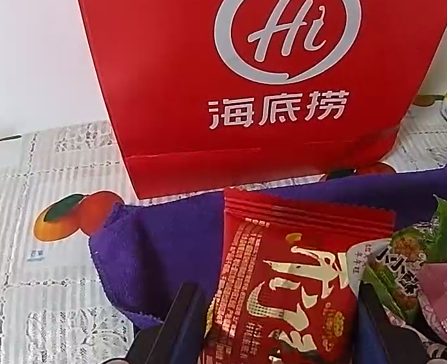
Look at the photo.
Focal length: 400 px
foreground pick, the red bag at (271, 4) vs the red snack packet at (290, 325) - the red snack packet
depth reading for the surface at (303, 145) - 29.5 cm
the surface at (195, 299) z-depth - 10.7 cm
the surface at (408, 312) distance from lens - 22.8 cm
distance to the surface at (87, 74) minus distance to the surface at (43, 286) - 8.0 cm
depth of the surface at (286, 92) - 24.8 cm
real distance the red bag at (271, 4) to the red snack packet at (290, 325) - 16.1 cm
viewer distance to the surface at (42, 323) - 25.1 cm
